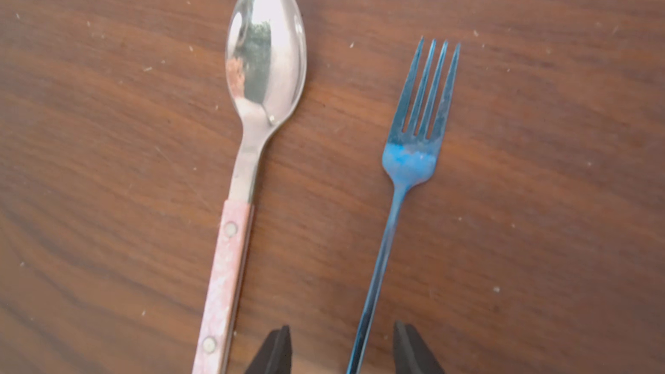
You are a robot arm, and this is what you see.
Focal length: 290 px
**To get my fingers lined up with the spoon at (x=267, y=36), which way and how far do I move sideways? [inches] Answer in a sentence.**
With respect to the gripper tips, the lateral displacement of the spoon at (x=267, y=36) is 1in to the left.

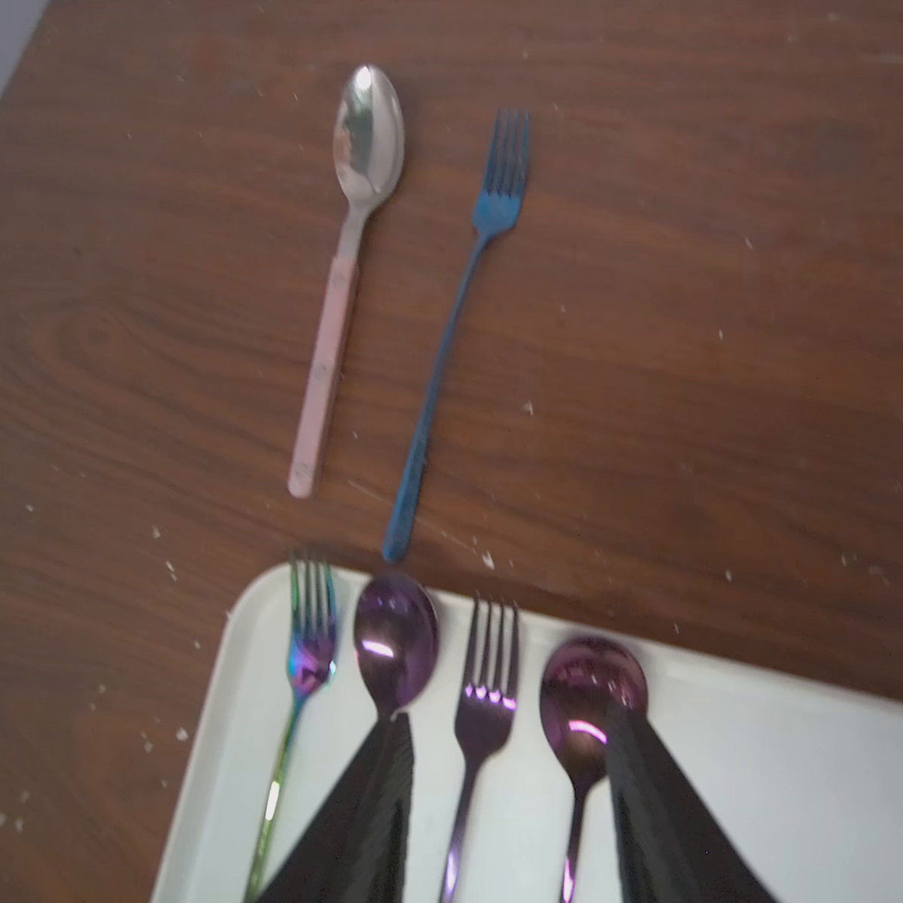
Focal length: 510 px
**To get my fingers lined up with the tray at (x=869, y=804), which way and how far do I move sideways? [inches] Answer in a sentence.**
With respect to the gripper tips, the lateral displacement of the tray at (x=869, y=804) is 5in to the right.

